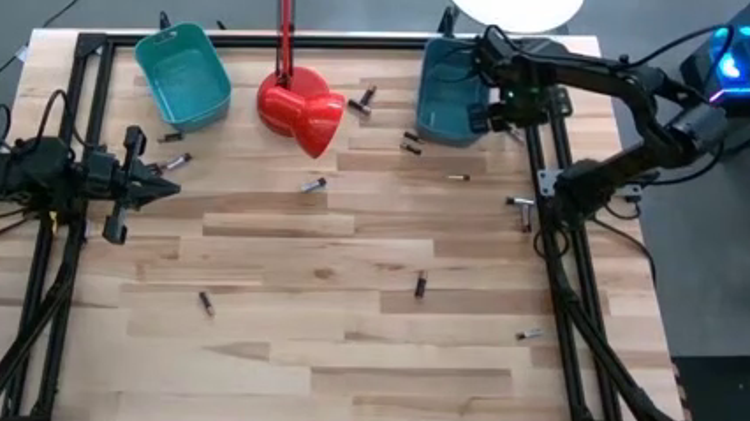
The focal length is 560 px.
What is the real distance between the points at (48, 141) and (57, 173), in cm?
4.8
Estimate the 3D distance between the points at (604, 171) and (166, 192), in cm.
66.4
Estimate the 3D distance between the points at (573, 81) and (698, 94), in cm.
15.2
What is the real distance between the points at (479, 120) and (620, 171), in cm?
27.1
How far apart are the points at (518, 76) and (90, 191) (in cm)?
67.6
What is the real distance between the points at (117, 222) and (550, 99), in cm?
76.7
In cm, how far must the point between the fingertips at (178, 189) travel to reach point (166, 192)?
2.0
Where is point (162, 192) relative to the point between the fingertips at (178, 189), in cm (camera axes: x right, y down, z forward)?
-2.2, 0.4, -1.1
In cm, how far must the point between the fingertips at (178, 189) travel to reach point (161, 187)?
2.7
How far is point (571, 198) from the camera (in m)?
0.916
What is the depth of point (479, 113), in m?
1.036
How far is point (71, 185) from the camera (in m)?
0.854
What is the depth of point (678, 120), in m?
0.680
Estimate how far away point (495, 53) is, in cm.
94.3
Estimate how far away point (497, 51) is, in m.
0.941
